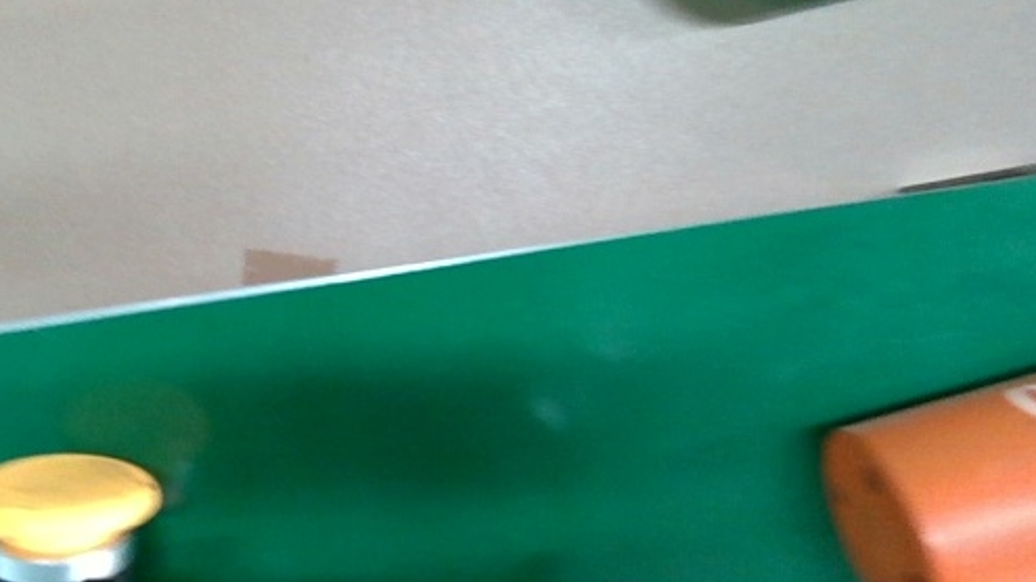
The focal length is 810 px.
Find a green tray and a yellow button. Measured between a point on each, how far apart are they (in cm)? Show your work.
Green tray: at (411, 463), depth ≈ 18.2 cm
Yellow button: at (49, 505), depth ≈ 17.7 cm
Gap in the image plane ≈ 8.0 cm
Depth gap = 18.2 − 17.7 = 0.5 cm
Straight-line distance = √(gap in the image plane² + depth gap²) = √(8.0² + 0.5²) = 8.0 cm
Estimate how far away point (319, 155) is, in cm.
25.2
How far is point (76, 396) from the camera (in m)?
0.185
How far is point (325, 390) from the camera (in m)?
0.182
